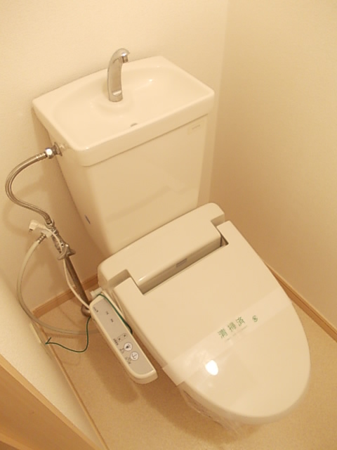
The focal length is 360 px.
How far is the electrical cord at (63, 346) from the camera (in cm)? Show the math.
Edge pixels: (44, 343), (90, 320)
Physical span ≈ 14.8 cm
Span in pixels = √((90 - 44)² + (343 - 320)²) = 51 px
Depth = focal length · physical span / span in pixels = 360 · 14.8 / 51 = 104.5 cm
